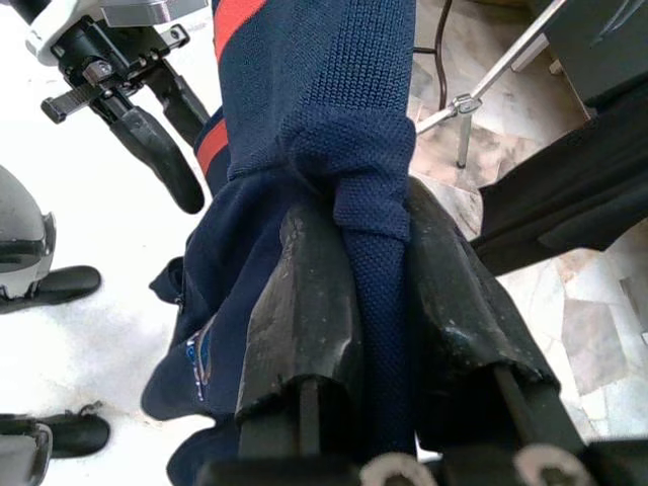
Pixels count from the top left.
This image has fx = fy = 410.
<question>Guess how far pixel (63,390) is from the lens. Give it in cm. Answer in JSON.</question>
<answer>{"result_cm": 73.5}</answer>
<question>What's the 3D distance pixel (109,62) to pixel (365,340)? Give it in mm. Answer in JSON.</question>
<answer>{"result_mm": 240}</answer>
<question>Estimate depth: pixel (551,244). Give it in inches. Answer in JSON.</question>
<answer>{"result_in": 30.1}</answer>
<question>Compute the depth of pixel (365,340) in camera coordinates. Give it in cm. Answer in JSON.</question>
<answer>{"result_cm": 6.2}</answer>
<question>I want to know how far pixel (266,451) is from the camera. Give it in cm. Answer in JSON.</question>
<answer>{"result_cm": 6.5}</answer>
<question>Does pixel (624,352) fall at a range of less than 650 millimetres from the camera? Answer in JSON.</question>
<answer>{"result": false}</answer>
